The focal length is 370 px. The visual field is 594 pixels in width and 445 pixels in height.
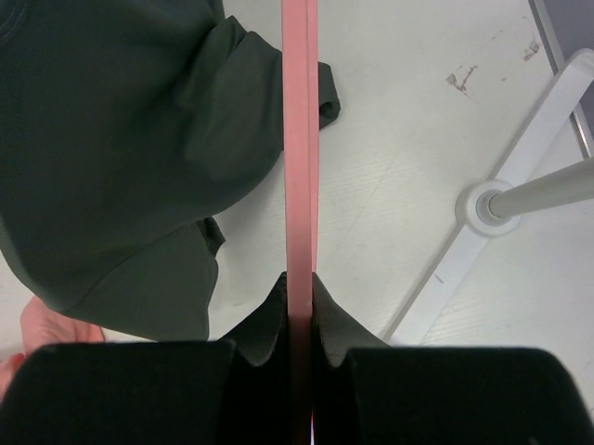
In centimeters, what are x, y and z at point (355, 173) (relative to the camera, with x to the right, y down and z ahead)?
(5.7, -6.0, 40.3)

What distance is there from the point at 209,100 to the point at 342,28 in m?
0.178

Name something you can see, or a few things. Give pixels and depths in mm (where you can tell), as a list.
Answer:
- hanger [299, 139]
- dark grey garment [112, 158]: 238 mm

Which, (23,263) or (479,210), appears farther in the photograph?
(479,210)

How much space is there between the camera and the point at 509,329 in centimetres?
37.9

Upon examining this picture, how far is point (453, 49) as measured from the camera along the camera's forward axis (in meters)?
0.402

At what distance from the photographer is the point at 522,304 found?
14.95 inches

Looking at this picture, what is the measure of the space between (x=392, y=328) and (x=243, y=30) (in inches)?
13.78

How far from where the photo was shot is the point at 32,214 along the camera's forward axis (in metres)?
0.166

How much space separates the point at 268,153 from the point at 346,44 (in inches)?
6.17

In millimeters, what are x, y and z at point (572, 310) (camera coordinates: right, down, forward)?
(279, 85, 375)

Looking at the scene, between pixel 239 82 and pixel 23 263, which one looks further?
pixel 239 82

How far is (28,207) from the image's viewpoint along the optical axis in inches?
6.51

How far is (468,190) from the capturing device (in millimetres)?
379

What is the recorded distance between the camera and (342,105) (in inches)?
16.08

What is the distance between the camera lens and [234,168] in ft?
1.237

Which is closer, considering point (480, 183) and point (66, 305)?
point (66, 305)

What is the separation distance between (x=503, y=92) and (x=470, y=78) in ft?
0.127
